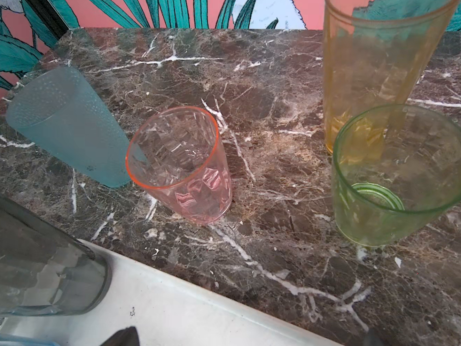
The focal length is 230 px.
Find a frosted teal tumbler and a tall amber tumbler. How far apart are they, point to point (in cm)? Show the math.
Frosted teal tumbler: at (58, 112), depth: about 21.2 cm
Tall amber tumbler: at (383, 32), depth: about 14.4 cm
Difference across the image: about 25.5 cm
Depth difference = 21.2 - 14.4 = 6.8 cm
Straight-line distance = sqrt(difference across the image^2 + depth difference^2) = sqrt(25.5^2 + 6.8^2) = 26.4 cm
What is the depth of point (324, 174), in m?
0.262
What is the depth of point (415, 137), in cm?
17.8
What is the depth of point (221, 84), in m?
0.365
